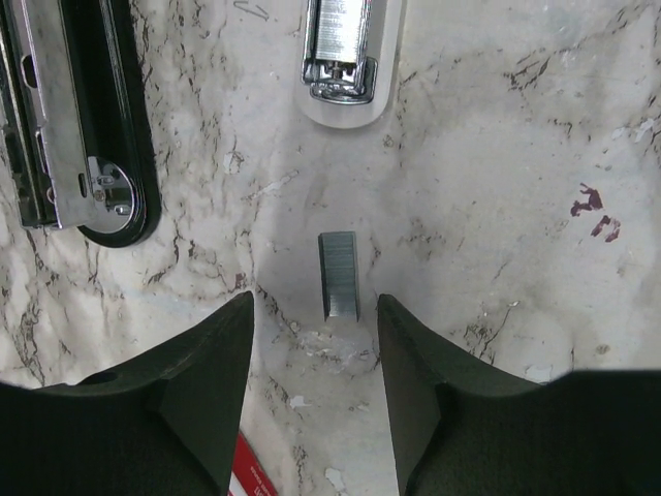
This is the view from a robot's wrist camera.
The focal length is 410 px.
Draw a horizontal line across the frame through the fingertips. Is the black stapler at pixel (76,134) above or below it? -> In the frame, the black stapler at pixel (76,134) is above the fingertips.
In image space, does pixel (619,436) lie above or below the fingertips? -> In the image, pixel (619,436) is below the fingertips.
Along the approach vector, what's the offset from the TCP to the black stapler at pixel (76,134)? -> About 1.2 in.
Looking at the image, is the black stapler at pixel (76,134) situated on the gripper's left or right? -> Going by the photo, left.
